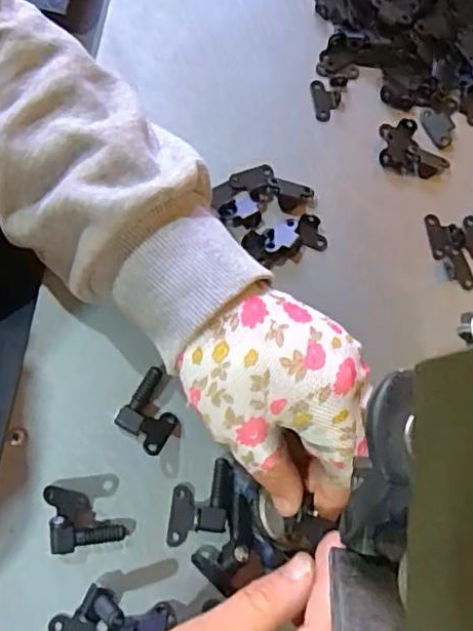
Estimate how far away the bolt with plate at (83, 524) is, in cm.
30.0
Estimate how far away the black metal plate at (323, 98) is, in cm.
39.4
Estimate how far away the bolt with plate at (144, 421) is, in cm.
31.4
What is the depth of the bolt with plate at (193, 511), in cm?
30.7
